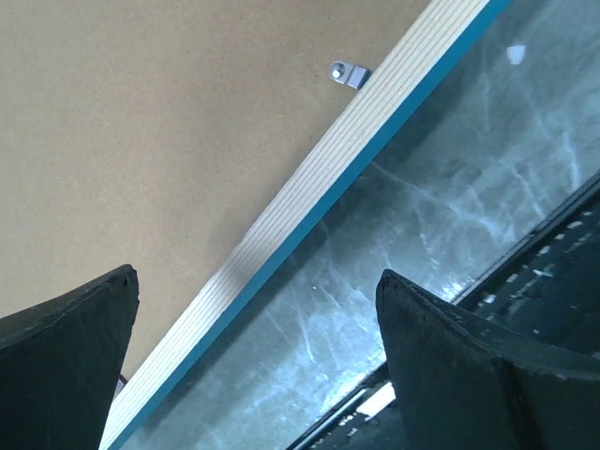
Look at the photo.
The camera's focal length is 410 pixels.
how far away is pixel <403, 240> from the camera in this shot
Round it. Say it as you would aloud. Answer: twenty-five centimetres
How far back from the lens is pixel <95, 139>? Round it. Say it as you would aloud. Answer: twenty-seven centimetres
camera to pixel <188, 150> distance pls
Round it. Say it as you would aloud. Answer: twenty-five centimetres
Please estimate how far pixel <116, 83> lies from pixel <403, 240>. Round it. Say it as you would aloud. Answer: twenty-one centimetres
